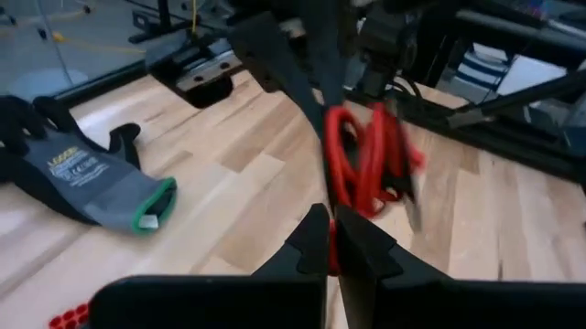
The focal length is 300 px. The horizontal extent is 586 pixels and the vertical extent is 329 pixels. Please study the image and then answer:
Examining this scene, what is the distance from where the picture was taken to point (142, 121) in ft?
1.411

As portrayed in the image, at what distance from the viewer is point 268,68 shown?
6.37 inches

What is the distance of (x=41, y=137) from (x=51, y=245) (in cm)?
12.1

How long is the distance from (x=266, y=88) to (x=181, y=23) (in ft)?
10.786

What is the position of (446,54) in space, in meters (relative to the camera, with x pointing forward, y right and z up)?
(0.865, 0.443, 0.334)

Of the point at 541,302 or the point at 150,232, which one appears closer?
the point at 541,302

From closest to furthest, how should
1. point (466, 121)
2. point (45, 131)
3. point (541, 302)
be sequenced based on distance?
point (541, 302)
point (45, 131)
point (466, 121)

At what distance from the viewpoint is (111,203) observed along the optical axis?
297 mm

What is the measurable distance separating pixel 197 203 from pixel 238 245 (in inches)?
2.88

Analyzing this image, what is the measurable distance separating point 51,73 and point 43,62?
0.194 m

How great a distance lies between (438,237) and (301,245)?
0.328 m

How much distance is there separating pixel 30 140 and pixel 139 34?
2888 mm

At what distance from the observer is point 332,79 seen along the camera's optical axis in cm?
14.9

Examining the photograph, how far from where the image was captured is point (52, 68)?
2.022 m

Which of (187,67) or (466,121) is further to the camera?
(466,121)

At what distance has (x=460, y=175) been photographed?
44.1 cm

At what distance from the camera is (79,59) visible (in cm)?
220.3

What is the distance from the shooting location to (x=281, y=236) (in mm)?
317

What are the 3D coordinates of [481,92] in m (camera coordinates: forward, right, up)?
(2.704, 1.706, 0.690)

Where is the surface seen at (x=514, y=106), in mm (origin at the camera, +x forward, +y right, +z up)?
(446, 332, 93)

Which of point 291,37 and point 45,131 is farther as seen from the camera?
point 45,131

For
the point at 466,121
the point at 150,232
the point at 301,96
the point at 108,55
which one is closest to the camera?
the point at 301,96

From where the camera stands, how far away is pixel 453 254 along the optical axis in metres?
0.332
